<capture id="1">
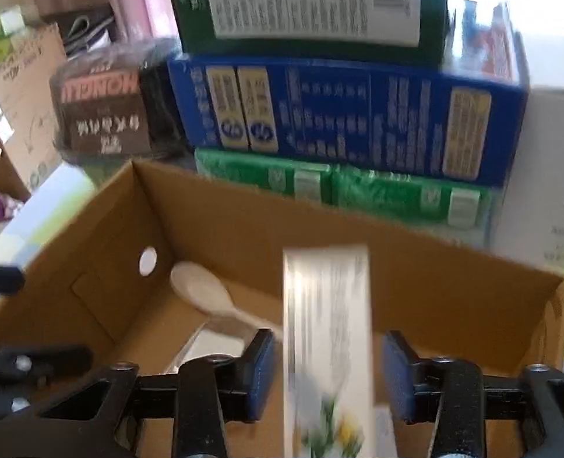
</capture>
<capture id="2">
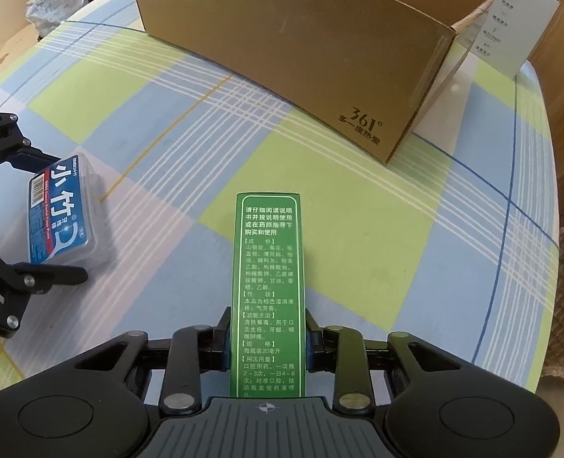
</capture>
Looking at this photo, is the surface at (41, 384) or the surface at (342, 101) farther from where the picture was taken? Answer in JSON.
{"value": "surface at (342, 101)"}
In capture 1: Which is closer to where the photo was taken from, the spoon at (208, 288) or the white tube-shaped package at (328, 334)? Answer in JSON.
{"value": "white tube-shaped package"}
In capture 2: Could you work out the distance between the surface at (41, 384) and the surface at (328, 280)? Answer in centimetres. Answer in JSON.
{"value_cm": 16.5}
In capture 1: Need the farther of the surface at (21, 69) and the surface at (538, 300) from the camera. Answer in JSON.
{"value": "surface at (21, 69)"}
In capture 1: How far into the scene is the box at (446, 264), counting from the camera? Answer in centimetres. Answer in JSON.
{"value_cm": 24.6}
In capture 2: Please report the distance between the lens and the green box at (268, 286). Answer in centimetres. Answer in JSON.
{"value_cm": 11.0}
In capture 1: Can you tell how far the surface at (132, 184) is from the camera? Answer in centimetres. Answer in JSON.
{"value_cm": 34.5}
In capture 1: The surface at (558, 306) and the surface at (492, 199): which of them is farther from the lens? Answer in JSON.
{"value": "surface at (492, 199)"}
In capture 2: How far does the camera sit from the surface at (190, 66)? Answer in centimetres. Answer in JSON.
{"value_cm": 26.8}
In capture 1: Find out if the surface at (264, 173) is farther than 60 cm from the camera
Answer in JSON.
{"value": false}
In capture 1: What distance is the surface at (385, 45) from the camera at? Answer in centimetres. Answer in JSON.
{"value_cm": 26.1}
